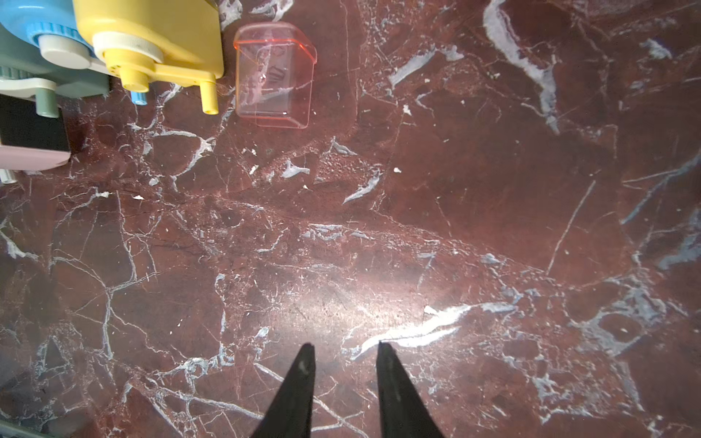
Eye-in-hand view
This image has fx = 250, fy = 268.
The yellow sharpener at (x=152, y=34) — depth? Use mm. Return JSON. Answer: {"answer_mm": 155}
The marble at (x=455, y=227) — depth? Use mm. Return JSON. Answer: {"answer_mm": 175}
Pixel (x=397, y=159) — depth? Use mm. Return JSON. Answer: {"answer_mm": 182}
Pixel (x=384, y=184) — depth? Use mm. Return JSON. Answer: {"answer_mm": 186}
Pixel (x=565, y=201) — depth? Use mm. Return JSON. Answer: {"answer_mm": 156}
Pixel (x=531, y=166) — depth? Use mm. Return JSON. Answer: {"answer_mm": 159}
